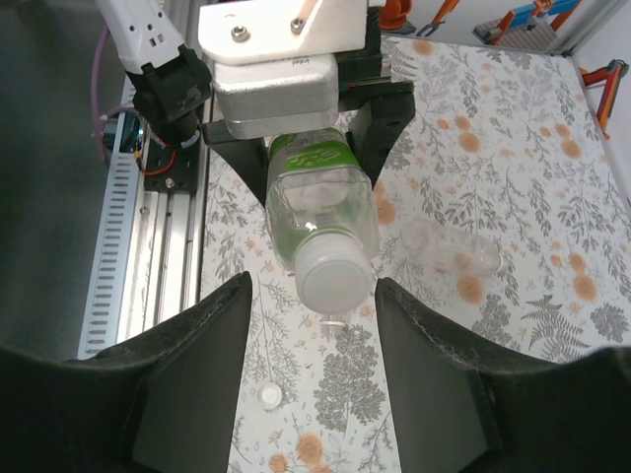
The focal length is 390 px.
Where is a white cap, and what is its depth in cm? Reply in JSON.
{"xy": [331, 268], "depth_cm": 15.2}
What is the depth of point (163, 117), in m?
0.470
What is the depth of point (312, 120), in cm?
14.0
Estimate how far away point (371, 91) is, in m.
0.183
